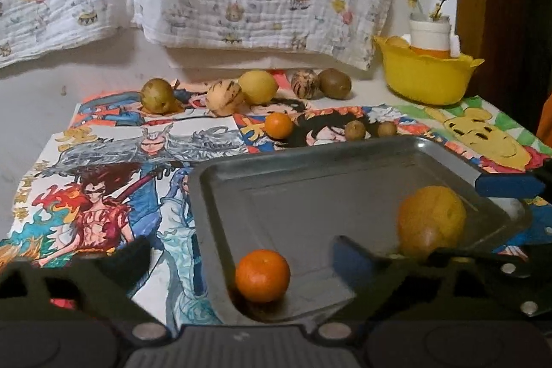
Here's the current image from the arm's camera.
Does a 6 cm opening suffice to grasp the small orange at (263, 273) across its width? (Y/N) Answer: Y
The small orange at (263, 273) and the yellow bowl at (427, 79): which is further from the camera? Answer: the yellow bowl
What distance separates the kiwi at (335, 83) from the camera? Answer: 49.9 cm
